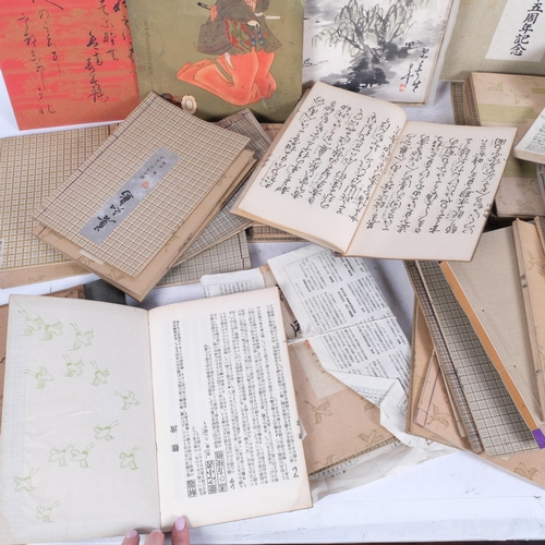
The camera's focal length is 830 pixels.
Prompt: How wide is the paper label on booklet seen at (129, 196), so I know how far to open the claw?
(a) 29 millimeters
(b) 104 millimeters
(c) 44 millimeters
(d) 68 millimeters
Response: a

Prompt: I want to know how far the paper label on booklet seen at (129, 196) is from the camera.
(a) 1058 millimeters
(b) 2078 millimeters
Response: a

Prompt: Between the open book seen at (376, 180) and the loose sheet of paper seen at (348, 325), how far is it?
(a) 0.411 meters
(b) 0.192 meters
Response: b

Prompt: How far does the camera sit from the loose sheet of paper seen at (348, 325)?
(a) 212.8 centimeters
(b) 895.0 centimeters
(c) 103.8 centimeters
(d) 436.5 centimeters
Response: c

